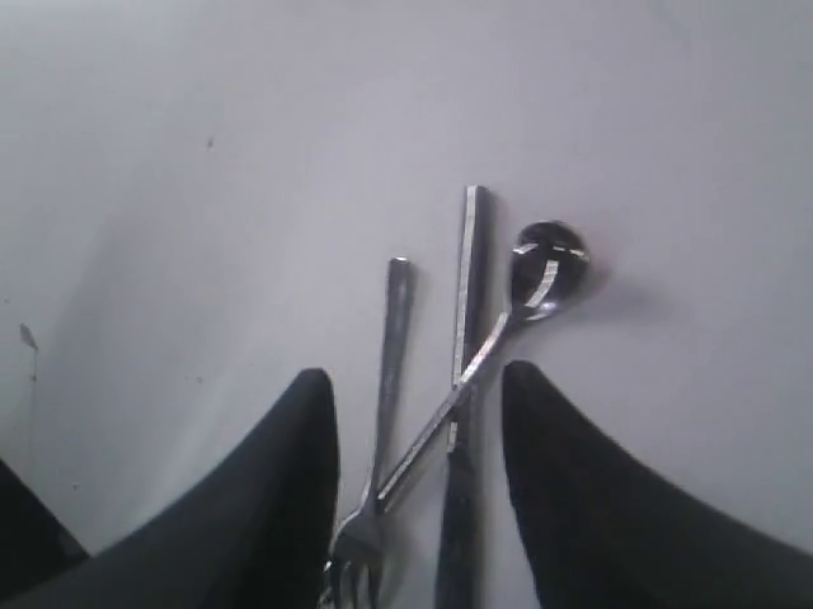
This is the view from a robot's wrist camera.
Question: How far in front of the tool tip does the fork located at (x=389, y=367) sit along the approach axis, ignoring sideways offset (millimetres)? Roughly is fine. Number only.
Answer: 155

Question: If the gripper were to line up with the knife located at (x=468, y=305), would it shift left or right?
Answer: right

Question: State the lateral offset of the fork located at (x=389, y=367) with respect to the gripper tips. Measure in millimetres. Roughly is fine.
Answer: left 5

Question: How far is the knife located at (x=468, y=305) in front of your fingers, counting only the direction they point (millimetres)? Roughly is fine. Number only.
Answer: 155

